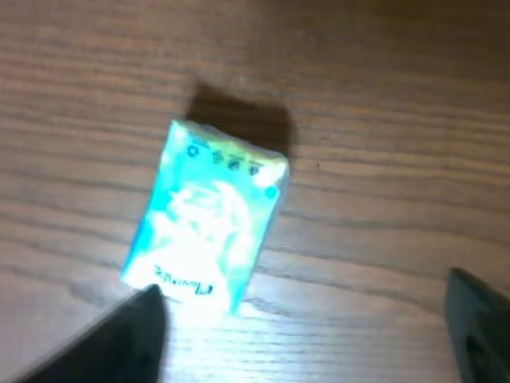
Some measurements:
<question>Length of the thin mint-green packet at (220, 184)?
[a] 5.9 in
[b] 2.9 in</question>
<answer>[b] 2.9 in</answer>
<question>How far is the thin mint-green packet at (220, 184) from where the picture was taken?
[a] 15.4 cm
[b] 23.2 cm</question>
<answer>[a] 15.4 cm</answer>
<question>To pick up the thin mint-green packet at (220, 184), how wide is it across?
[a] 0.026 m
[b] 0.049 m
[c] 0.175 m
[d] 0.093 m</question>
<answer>[b] 0.049 m</answer>
